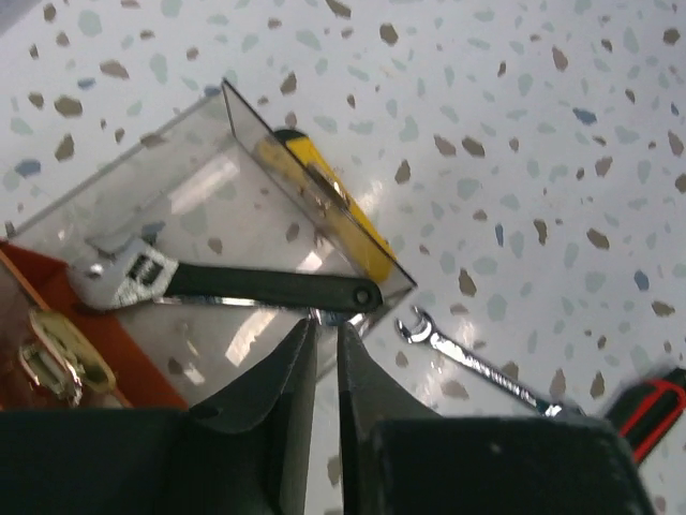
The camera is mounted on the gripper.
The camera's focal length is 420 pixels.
Question: whats the distance gripper tips -> the slim yellow utility knife
(1) 4.5 inches (2) 2.2 inches (3) 1.1 inches
Answer: 1

